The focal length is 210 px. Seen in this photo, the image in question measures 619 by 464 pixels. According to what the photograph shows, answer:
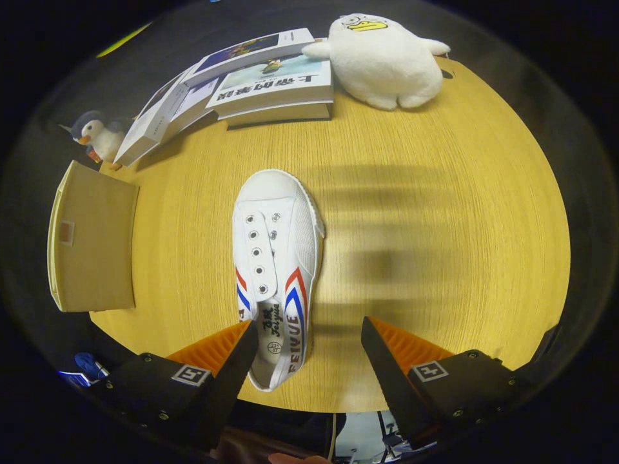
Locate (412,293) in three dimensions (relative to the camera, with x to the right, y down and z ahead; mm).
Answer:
(113, 76, 203)

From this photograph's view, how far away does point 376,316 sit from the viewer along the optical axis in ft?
0.68

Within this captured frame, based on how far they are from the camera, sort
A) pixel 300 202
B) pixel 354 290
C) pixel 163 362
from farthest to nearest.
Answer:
pixel 354 290 → pixel 300 202 → pixel 163 362

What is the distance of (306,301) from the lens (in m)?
0.18

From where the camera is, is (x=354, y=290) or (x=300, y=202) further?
(x=354, y=290)

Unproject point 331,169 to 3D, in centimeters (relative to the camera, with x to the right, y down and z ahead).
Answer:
(2.6, -8.5, 24.1)

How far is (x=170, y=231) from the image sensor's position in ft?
0.93

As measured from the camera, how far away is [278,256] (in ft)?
0.59

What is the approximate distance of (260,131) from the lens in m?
0.27

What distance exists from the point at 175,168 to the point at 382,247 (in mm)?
357

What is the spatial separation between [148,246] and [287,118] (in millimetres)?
327

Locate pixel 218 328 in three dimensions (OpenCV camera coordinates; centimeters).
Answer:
(-12.4, 14.9, 24.2)

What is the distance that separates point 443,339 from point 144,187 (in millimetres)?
568

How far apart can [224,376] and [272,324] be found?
92 mm

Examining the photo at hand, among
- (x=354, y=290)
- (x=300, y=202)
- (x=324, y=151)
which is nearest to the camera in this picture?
(x=300, y=202)

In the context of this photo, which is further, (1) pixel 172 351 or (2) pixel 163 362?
(1) pixel 172 351

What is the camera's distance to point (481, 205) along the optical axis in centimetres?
19.8

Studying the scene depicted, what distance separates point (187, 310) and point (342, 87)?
0.46m

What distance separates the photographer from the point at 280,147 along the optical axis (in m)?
0.26

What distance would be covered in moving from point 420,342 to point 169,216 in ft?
1.19

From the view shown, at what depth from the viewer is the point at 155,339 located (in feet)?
0.87

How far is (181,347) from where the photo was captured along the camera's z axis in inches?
9.90

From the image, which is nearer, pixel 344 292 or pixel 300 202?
pixel 300 202
